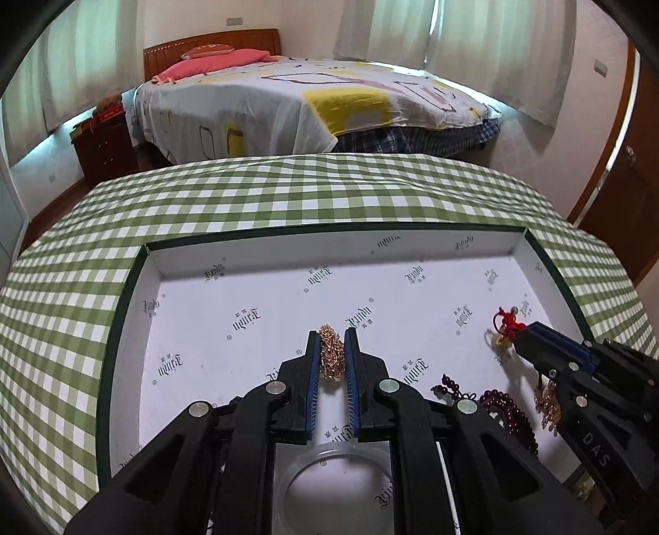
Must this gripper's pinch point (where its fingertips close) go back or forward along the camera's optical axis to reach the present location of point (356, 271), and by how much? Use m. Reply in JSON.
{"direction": "forward", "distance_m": 0.051}

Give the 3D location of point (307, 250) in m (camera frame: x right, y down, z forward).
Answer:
(-0.018, -0.017, 0.172)

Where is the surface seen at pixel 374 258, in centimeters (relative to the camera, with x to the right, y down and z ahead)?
(3.0, -1.3, 18.7)

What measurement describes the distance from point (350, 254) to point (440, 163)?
0.964 ft

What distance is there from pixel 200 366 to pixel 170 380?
23mm

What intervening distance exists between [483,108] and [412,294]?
1350 mm

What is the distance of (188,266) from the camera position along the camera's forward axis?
0.529ft

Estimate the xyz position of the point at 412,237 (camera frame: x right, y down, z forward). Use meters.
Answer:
(0.058, -0.028, 0.179)

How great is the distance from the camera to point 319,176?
28.8 cm

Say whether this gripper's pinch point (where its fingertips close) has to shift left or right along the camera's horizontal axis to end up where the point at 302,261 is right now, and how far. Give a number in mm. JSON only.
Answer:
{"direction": "left", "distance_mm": 22}

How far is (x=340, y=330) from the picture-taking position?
152mm

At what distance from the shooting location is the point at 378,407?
7.0cm

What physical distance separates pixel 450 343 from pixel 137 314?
8.12 inches

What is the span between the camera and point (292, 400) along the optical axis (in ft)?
0.241

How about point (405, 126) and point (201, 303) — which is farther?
point (405, 126)

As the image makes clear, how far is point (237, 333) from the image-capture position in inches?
5.67

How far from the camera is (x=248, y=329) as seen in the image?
14.7 cm

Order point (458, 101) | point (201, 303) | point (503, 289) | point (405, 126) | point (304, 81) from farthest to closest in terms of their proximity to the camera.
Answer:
point (458, 101) > point (405, 126) > point (304, 81) > point (503, 289) > point (201, 303)

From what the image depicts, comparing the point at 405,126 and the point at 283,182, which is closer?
the point at 283,182

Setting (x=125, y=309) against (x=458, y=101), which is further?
(x=458, y=101)

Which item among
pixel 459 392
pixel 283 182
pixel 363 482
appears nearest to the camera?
pixel 363 482

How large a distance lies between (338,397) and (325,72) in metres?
0.874

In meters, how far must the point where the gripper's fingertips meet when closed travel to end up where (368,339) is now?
0.029

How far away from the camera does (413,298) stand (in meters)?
0.171

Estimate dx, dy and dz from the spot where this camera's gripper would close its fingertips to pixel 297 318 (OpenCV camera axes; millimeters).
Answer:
(-22, -8, 24)

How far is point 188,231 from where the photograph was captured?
20.2 cm

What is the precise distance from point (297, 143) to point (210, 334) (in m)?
0.336
